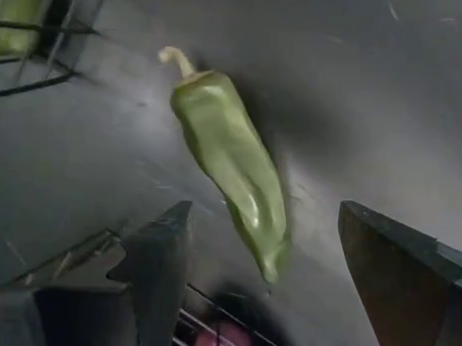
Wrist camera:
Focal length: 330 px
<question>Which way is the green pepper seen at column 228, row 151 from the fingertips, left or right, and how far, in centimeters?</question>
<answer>left 1.9 cm</answer>
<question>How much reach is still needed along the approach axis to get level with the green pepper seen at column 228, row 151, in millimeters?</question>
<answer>about 72 mm</answer>
